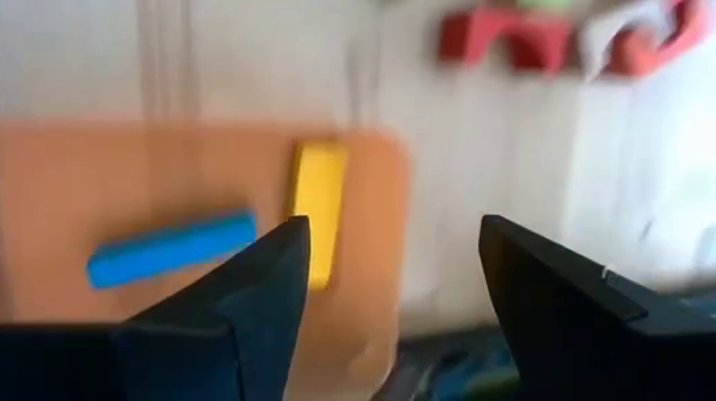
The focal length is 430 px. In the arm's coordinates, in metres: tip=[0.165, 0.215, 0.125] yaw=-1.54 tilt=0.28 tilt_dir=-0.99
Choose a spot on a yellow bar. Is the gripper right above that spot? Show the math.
Yellow bar: pixel (322, 156)
Spot straight below the gripper: (326, 151)
Gap right in the picture ≈ -0.002 m
Gap up in the picture ≈ -0.002 m
Picture right, in the arm's axes = (cos(yaw), sin(yaw)) = (cos(-1.54), sin(-1.54)) = (0.031, -1.000)
Picture up, in the arm's axes = (-sin(yaw), cos(yaw)) = (1.000, 0.031)
Move = gap right × picture right + gap up × picture up = -0.002 × (0.031, -1.000) + (-0.002) × (1.000, 0.031) = (-0.002, 0.002) m
Goal = tip + move = (0.165, 0.215) + (-0.002, 0.002) = (0.163, 0.217) m
Length of the move = √((-0.002)² + 0.002²) = 0.003 m
Lined up (within 0.02 m)? 0.003 < 0.02, so yes
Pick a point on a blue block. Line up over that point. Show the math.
Blue block: pixel (134, 260)
Spot straight below the gripper: (326, 151)
Gap right in the picture ≈ -0.094 m
Gap up in the picture ≈ -0.046 m
Picture right, in the arm's axes = (cos(yaw), sin(yaw)) = (cos(-1.54), sin(-1.54)) = (0.031, -1.000)
Picture up, in the arm's axes = (-sin(yaw), cos(yaw)) = (1.000, 0.031)
Move = gap right × picture right + gap up × picture up = -0.094 × (0.031, -1.000) + (-0.046) × (1.000, 0.031) = (-0.049, 0.093) m
Goal = tip + move = (0.165, 0.215) + (-0.049, 0.093) = (0.116, 0.308) m
Length of the move = √((-0.049)² + 0.093²) = 0.105 m
Already lined up (within 0.02 m)? 0.105 ≥ 0.02, so no
